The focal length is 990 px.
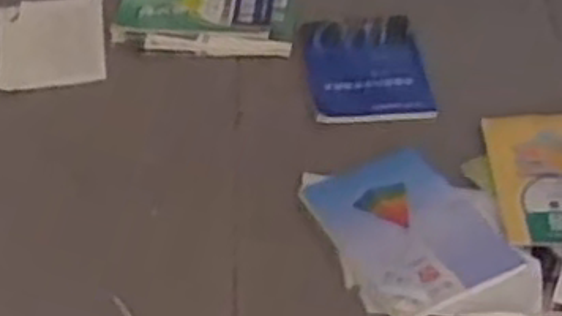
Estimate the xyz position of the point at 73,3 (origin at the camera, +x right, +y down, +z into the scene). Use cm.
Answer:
(-35.9, -26.6, 171.6)

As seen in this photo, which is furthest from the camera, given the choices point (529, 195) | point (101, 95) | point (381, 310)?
point (101, 95)

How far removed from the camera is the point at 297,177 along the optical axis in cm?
146.5

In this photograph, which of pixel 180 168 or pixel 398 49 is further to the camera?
pixel 398 49

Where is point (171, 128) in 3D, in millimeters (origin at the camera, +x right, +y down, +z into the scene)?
(-169, -45, 1522)

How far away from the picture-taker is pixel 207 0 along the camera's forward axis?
173.0 centimetres

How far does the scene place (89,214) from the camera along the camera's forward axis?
5.087ft

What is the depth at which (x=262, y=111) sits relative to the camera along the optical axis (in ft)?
5.02

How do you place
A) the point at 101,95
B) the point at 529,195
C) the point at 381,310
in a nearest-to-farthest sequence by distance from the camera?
the point at 381,310 → the point at 529,195 → the point at 101,95

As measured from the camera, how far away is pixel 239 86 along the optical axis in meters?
1.57

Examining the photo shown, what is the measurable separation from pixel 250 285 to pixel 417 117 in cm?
38.8

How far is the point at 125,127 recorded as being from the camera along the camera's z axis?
1556 mm

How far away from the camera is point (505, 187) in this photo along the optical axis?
1.43 meters

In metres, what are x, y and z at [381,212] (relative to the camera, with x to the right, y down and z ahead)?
(0.140, 0.076, 1.380)

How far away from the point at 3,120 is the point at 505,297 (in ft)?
2.63

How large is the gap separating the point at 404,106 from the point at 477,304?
1.312 ft

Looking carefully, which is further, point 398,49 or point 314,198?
point 398,49

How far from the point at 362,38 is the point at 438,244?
1.356ft

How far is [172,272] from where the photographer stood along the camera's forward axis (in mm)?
1416

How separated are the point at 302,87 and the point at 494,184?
34.1cm

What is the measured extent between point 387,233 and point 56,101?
581 mm

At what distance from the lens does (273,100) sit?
154.2cm

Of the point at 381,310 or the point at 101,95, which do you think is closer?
the point at 381,310
